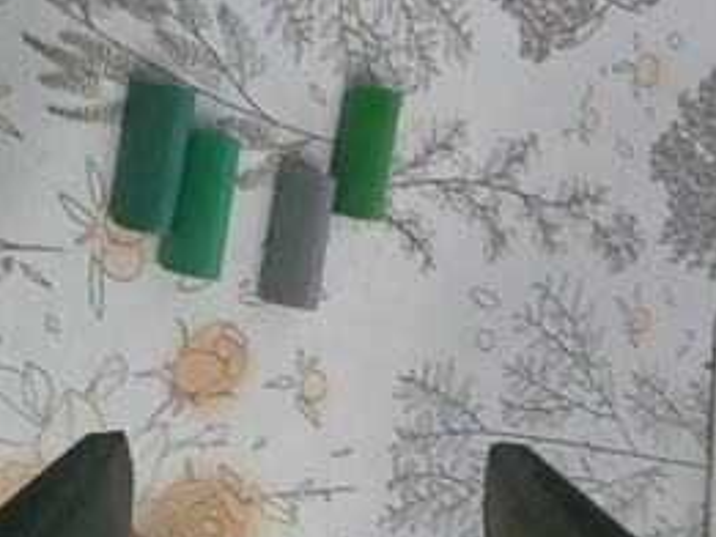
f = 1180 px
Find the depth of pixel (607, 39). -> 323 mm
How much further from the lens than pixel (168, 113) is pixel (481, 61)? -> 61 mm
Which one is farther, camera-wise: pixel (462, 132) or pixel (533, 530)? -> pixel (462, 132)
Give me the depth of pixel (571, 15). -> 313 mm
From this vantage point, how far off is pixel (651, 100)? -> 338 mm
